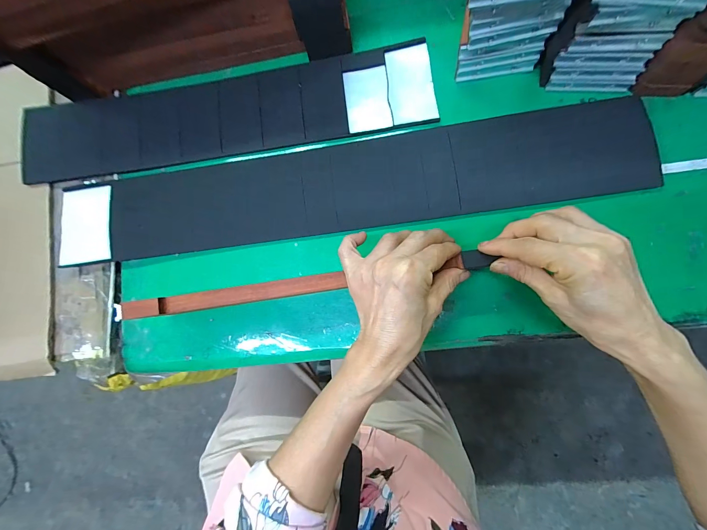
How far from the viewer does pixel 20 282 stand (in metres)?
0.44

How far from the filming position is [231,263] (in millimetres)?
346

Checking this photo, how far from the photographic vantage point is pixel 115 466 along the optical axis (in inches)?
39.90

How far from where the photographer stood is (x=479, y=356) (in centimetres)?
95.4

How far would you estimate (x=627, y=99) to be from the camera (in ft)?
1.04

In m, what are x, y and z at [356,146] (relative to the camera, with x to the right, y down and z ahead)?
(0.003, -0.130, 0.341)

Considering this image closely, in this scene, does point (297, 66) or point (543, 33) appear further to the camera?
point (297, 66)

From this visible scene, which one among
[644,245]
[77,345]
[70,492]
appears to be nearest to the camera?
[644,245]

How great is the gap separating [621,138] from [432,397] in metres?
0.37

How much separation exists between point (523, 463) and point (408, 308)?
973mm

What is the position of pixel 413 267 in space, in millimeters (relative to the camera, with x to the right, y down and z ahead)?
(43, 2, 224)

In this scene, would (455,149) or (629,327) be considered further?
(455,149)

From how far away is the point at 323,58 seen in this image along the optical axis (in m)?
0.36

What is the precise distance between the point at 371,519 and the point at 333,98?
17.72 inches

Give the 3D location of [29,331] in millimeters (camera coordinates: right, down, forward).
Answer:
(-469, 96, 448)

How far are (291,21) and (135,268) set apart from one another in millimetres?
317

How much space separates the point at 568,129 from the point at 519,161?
0.205ft

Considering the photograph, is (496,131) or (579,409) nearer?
(496,131)

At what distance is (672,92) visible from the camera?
0.31 m

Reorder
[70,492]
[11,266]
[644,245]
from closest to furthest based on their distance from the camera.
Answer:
[644,245]
[11,266]
[70,492]

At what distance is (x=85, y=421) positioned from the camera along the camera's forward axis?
105.8 centimetres

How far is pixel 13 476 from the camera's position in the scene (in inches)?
41.59

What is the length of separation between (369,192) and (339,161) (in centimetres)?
4.8
